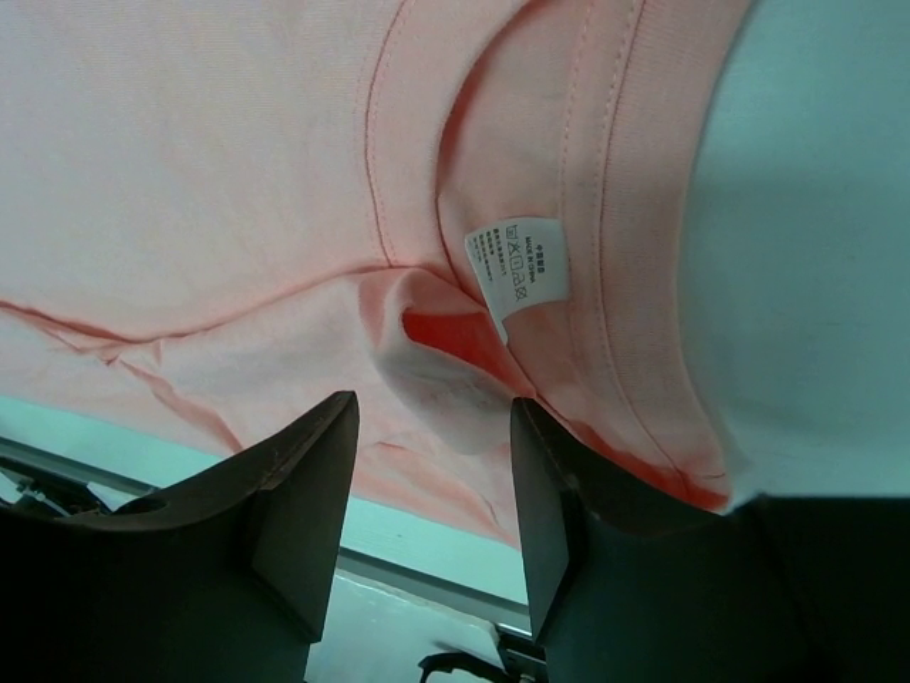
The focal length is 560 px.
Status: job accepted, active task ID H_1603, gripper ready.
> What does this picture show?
A black two-fingered gripper is positioned over a pink garment lying on a pale surface.
> Is the pointing axis of your fingers within 3 cm of the ribbed collar at pixel <626, 214>? Format: JSON
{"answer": false}
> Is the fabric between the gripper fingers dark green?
No, it's pale pink or peach.
> Test item: indicate whether the white care label at pixel <519, 262> is located left or right of the gripper. Format: JSON
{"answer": "right"}
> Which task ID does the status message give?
The active task ID is H_1603.
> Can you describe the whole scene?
A peach-pink garment with a stitched neckline and a small white label lies on a pale bluish-green surface. Two black gripper fingers reach in from the bottom, near a raised fold in the fabric. Beyond the edge of the surface, some dark cables or parts can be seen at the bottom.
> How much does the wrist need to advance for the fingertips to be even with the ribbed collar at pixel <626, 214>, in cm? Format: JSON
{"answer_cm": 2.3}
